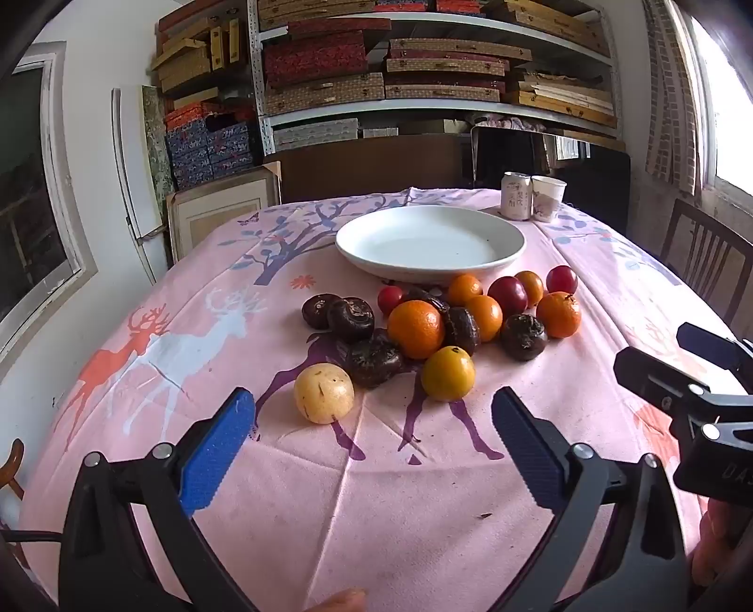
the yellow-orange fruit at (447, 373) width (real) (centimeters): 3.9
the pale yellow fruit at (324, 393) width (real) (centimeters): 4.1
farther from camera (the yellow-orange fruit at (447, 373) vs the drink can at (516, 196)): drink can
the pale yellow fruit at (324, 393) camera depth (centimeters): 17.6
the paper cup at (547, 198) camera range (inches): 17.8
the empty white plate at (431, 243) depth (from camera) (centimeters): 40.7
